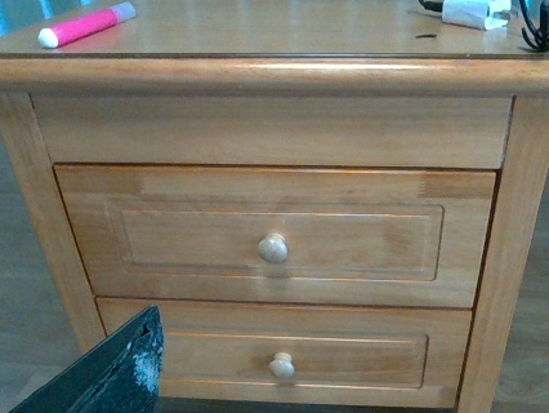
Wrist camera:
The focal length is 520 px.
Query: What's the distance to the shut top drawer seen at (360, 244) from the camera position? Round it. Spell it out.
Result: Forty-five centimetres
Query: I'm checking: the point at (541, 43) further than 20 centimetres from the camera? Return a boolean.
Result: True
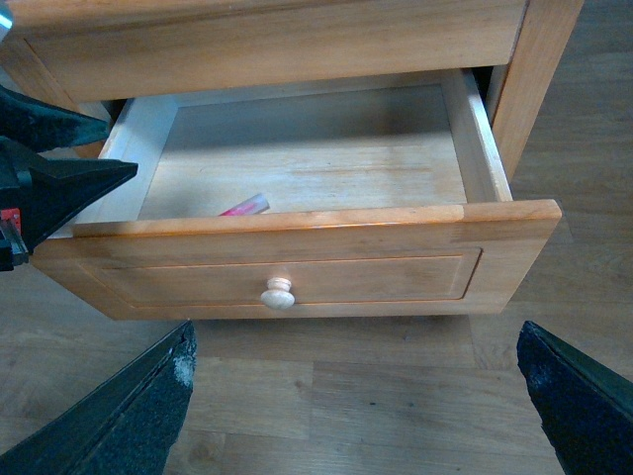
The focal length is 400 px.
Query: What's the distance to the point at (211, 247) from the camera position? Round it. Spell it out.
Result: Twenty-seven centimetres
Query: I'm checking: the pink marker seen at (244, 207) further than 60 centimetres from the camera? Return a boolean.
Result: False
